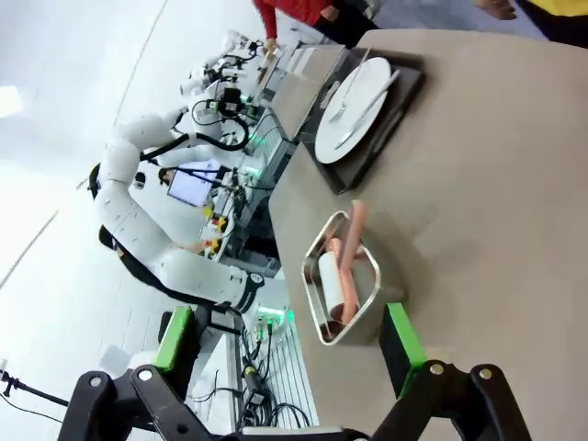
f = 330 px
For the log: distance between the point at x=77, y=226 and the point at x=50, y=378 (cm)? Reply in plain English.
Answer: Estimated: 192 cm.
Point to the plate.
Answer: x=354, y=110
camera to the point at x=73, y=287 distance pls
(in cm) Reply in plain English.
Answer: Depth: 284 cm.
